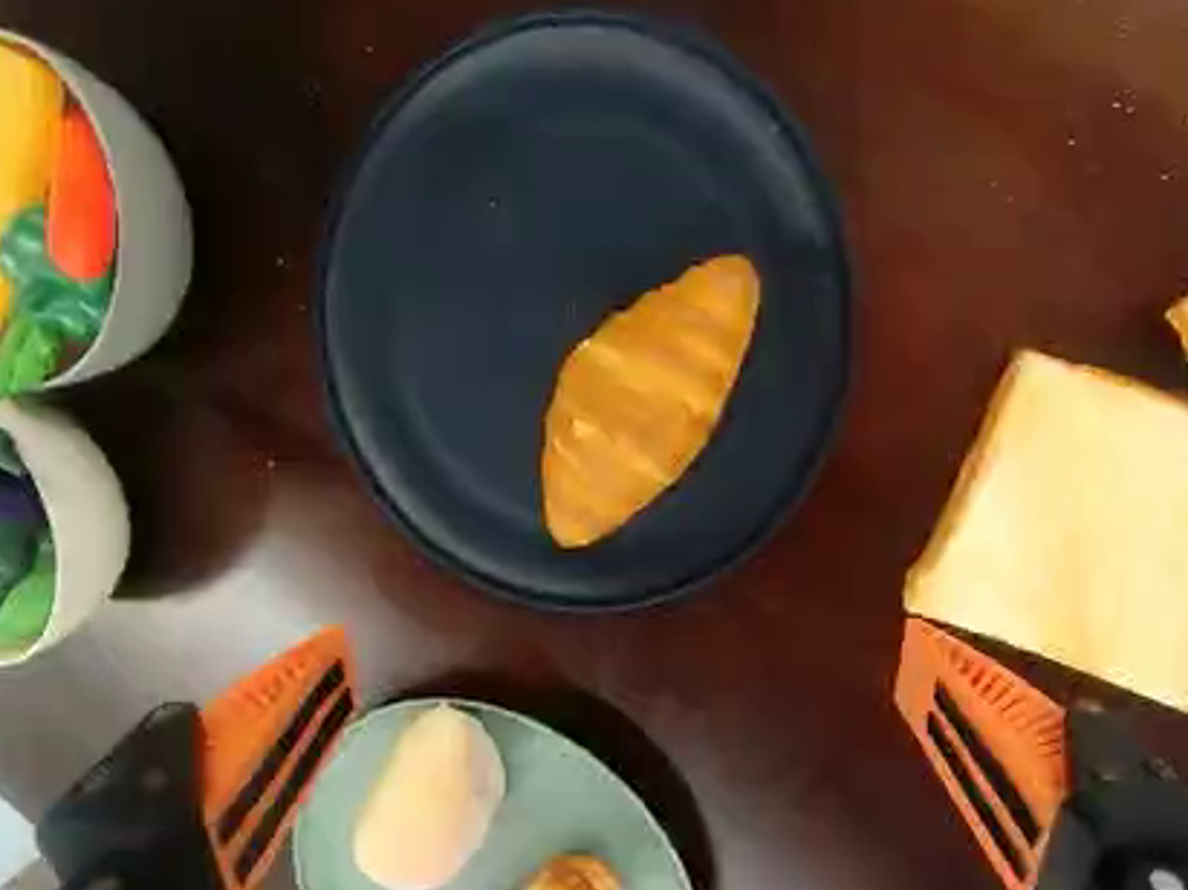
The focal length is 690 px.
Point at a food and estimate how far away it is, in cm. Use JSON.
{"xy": [640, 394], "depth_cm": 27.6}
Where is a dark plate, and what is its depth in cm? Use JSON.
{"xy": [570, 160], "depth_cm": 30.2}
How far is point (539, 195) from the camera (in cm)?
31.0
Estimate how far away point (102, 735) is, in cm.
47.4
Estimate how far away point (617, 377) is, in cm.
27.7
